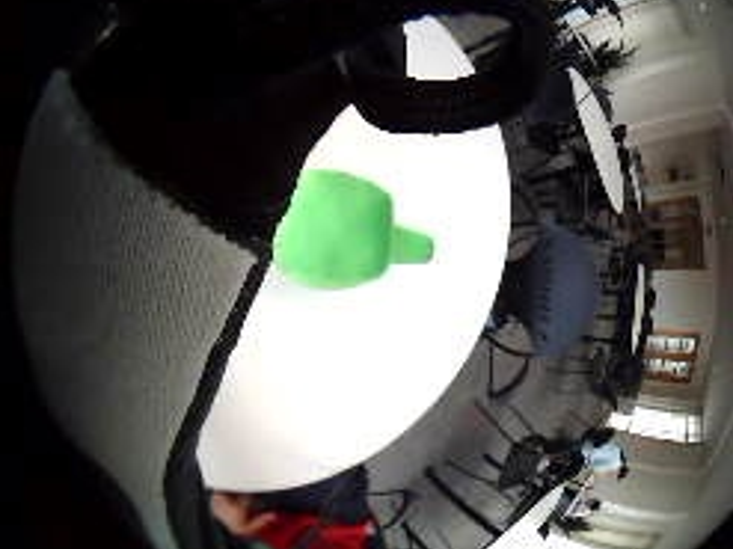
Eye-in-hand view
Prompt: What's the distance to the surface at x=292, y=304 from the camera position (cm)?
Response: 29.0

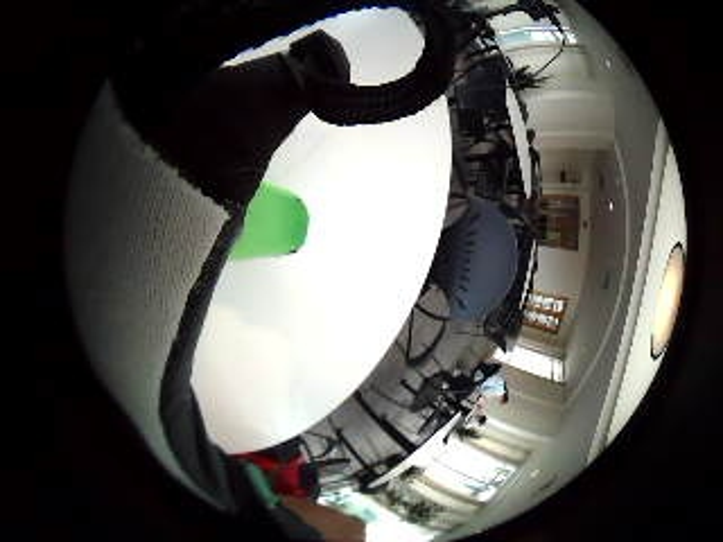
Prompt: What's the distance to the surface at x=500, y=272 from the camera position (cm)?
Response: 66.1

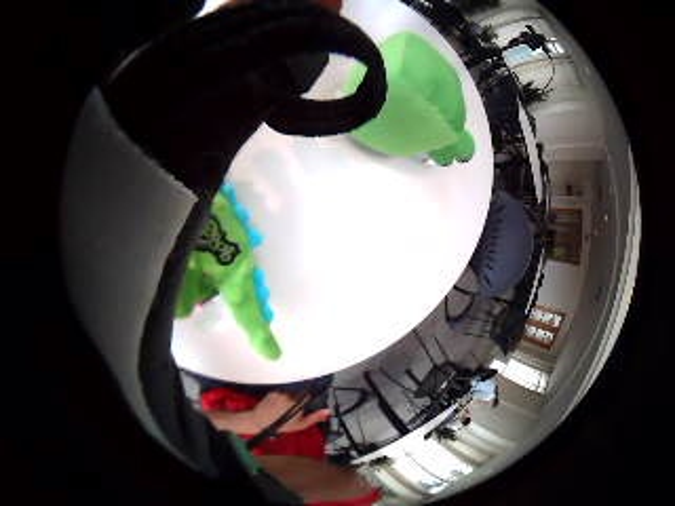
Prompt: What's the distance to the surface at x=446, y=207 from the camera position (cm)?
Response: 24.7

